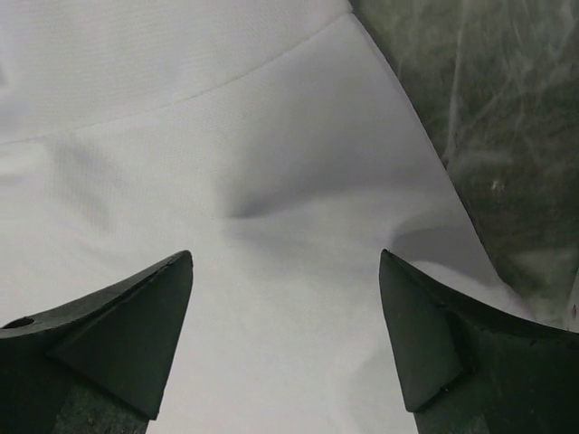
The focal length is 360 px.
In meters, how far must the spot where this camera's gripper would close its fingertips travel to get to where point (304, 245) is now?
0.02

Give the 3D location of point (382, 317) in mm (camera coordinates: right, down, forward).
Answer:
(42, 50, 175)

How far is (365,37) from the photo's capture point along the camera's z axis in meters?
0.12

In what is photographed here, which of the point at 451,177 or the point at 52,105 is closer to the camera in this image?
the point at 451,177

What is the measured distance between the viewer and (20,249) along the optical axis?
211 millimetres

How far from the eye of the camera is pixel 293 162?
0.14m

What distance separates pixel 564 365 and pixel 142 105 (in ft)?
0.51

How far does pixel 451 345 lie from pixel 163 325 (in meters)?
0.09

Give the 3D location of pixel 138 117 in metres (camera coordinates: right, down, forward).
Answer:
(-0.067, -0.041, 0.149)

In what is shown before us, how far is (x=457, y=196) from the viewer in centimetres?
13.6

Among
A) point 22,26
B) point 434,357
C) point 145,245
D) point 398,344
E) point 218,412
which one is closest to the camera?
point 434,357

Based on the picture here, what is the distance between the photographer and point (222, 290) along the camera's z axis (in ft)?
0.62

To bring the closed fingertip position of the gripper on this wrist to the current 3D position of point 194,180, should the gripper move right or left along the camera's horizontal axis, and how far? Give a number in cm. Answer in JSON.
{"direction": "left", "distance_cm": 4.0}

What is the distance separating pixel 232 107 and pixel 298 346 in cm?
13.3

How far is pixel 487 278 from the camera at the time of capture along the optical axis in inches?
5.93

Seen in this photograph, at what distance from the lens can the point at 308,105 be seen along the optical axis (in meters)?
0.13

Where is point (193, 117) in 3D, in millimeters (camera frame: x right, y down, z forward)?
(-42, -39, 144)

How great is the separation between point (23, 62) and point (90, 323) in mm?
133

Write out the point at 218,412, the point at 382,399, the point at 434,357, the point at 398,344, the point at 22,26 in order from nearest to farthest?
the point at 434,357
the point at 398,344
the point at 22,26
the point at 382,399
the point at 218,412

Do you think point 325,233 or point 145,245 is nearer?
point 325,233

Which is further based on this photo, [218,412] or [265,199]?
[218,412]

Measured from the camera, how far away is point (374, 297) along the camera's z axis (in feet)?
0.56

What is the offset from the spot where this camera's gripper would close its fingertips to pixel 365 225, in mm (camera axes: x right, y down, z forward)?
(34, -14, 2)

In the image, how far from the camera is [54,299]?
229mm

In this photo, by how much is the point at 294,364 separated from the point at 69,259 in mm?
146

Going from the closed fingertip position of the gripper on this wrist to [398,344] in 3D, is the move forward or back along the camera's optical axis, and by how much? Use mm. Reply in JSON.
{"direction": "back", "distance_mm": 30}

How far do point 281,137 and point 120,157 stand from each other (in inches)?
3.06
